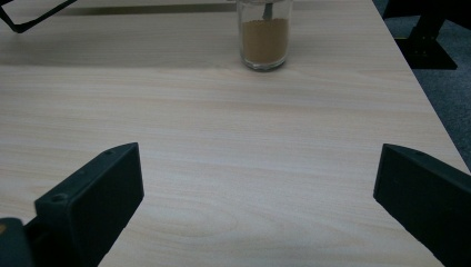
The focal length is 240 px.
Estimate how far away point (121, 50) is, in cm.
33.9
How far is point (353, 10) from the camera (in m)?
0.36
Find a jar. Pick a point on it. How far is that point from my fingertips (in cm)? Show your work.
Where the fingertips would meet: at (254, 152), depth ≈ 11.2 cm
Jar: at (263, 13), depth ≈ 23.0 cm
Forward = object depth − fingertip depth = 23.0 − 11.2 = 11.8 cm
Right of the fingertips ≈ 1.9 cm
Down from the fingertips ≈ -12.3 cm
Total distance = √(forward² + right² + down²) = √(11.8² + 1.9² + (-12.3)²) = 17.2 cm
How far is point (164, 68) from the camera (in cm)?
29.5
